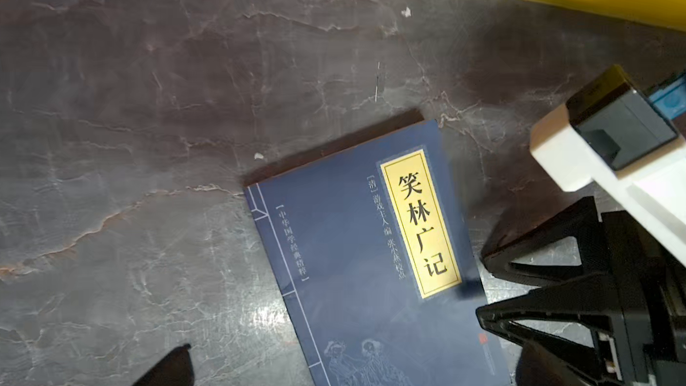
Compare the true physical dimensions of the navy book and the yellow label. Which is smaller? the yellow label
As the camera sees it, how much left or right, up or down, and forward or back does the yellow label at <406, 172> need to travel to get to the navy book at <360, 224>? left: 3.0 centimeters, then down: 3.2 centimeters, then back: 0.2 centimeters
